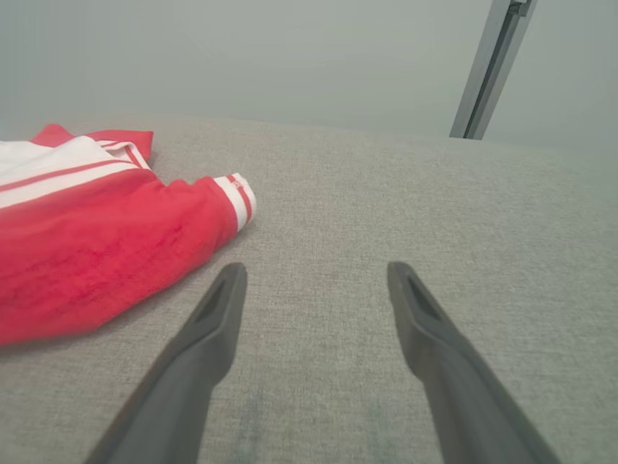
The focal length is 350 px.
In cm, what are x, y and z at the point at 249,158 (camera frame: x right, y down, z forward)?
(-4.8, -5.9, 29.4)

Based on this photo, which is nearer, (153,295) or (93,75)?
(153,295)

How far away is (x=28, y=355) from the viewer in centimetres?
14.6

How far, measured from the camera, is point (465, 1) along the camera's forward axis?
547 mm

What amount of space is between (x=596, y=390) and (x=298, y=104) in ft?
2.01

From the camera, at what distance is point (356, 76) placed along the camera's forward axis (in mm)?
622

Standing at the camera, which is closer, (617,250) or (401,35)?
(617,250)

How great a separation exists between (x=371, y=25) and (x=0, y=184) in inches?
22.35

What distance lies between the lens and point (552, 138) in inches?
26.23

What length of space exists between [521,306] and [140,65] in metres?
0.69

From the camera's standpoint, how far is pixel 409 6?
0.56 metres

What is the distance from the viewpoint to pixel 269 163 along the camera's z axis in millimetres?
288

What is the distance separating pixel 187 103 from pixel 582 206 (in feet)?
2.08

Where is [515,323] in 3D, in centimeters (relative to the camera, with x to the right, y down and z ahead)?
(10.2, 4.5, 16.7)

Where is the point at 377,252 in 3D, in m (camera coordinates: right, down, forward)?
(0.040, 0.012, 0.204)

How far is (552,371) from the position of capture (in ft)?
0.49

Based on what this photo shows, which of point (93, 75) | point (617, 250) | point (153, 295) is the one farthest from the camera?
point (93, 75)

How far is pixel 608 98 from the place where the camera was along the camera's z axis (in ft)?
2.00

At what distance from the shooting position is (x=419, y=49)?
59.2 centimetres

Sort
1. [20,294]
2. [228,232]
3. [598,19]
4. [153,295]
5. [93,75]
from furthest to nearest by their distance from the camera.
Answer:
[93,75] > [598,19] > [228,232] > [153,295] > [20,294]

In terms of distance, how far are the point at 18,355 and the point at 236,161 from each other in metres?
0.19

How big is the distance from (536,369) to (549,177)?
8.61 inches

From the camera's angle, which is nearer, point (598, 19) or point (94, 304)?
point (94, 304)
